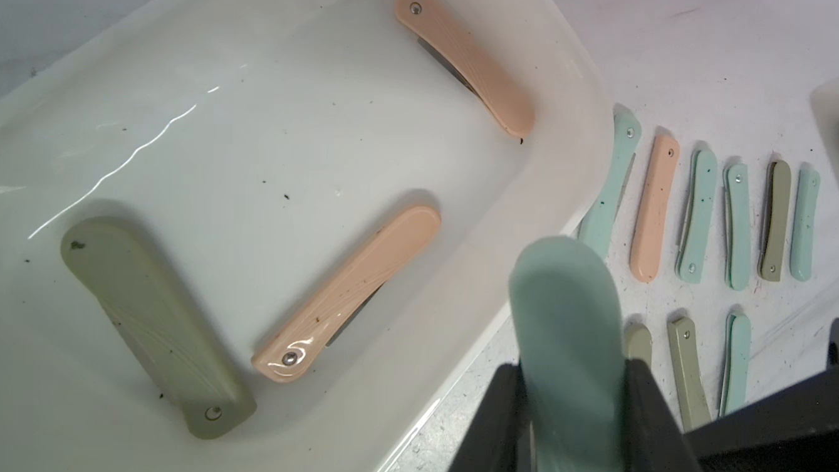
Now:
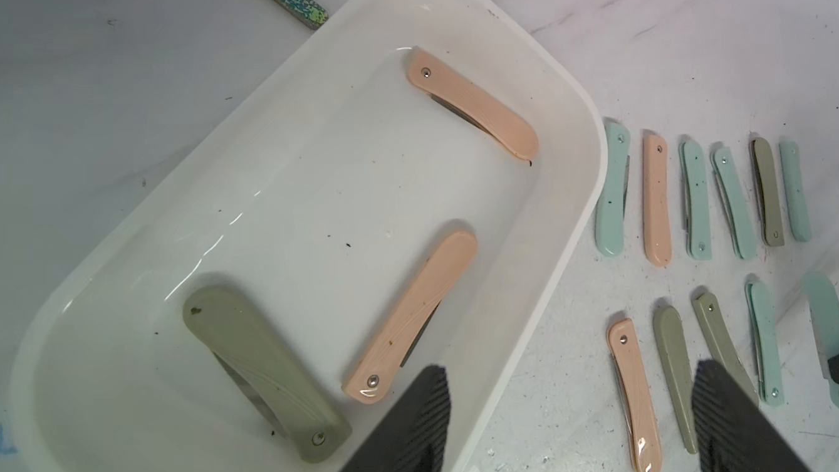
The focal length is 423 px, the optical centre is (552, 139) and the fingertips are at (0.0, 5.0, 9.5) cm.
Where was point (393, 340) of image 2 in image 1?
[321, 316]
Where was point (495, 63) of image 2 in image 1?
[500, 16]
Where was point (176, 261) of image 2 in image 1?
[62, 180]
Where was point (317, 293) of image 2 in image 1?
[239, 247]
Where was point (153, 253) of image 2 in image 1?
[27, 163]
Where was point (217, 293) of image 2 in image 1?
[108, 229]
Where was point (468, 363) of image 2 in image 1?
[406, 357]
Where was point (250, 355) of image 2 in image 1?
[141, 308]
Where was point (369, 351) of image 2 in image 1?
[291, 325]
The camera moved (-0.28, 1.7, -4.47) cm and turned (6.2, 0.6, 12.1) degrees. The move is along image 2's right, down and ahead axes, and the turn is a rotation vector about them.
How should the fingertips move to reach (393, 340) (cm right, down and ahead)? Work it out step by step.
In image 1: (321, 316)
Lens distortion: small
With the camera's turn undone = (321, 316) rotated by (-6.2, -0.6, -12.1) degrees = (351, 423)
Shift in y = 423 - 340 = 83 px
Pixels from centre = 423 - 139 = 284 px
Depth = (focal length * move down - pixels from centre * move ahead) / shift = (423 * 1.7 - 284 * (-4.47)) / 83 = (719.1 - (-1269.48)) / 83 = 1988.58 / 83 = 24.0 cm
Right of the camera ≈ -9.1 cm
Down from the camera ≈ 10.7 cm
From the fingertips = (right, down, depth) - fingertips = (-9.1, 10.7, 24.0) - (0.0, 5.0, 9.5) = (-9.1, 5.7, 14.5) cm
If I closed now, would that point be between the fingertips? no
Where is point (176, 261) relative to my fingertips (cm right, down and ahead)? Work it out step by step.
In image 1: (62, 180)
Lens distortion: small
With the camera's turn undone = (62, 180) rotated by (-6.2, -0.6, -12.1) degrees = (62, 335)
Shift in x = 62 - 176 = -114 px
Pixels from centre = 62 - 552 = -490 px
Depth = (focal length * move right - pixels from centre * move ahead) / shift = (423 * (-0.28) - (-490) * (-4.47)) / (-114) = (-118.44 - 2190.3) / (-114) = -2308.74 / (-114) = 20.3 cm
Right of the camera ≈ -18.2 cm
Down from the camera ≈ 5.5 cm
From the fingertips = (right, down, depth) - fingertips = (-18.2, 5.5, 20.3) - (0.0, 5.0, 9.5) = (-18.2, 0.5, 10.8) cm
If I closed now, would that point be between the fingertips? no
